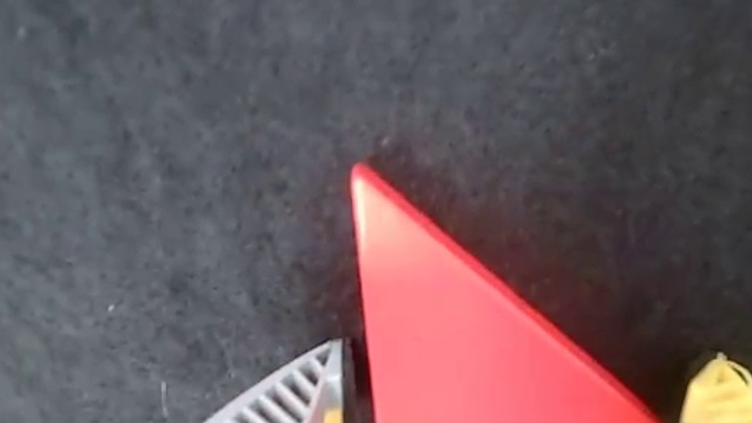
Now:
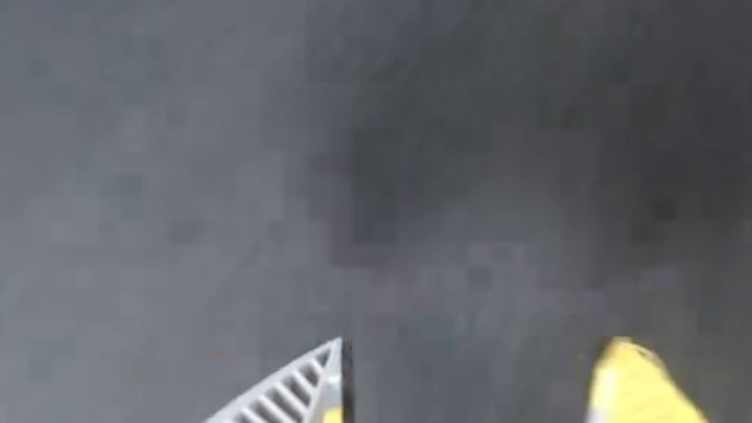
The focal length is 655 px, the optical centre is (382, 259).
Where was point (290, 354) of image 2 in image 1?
out of view
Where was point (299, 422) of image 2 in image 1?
on the gripper
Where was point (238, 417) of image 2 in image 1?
on the gripper
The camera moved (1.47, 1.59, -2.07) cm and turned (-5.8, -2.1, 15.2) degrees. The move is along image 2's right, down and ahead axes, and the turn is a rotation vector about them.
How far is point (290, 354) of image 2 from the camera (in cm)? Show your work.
Same point in image 1: out of view, so can't triangulate
Depth ≈ 14.5 cm
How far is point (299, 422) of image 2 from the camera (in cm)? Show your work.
Same point in image 1: it moves with the camera, so can't triangulate
Depth ≈ 10.7 cm
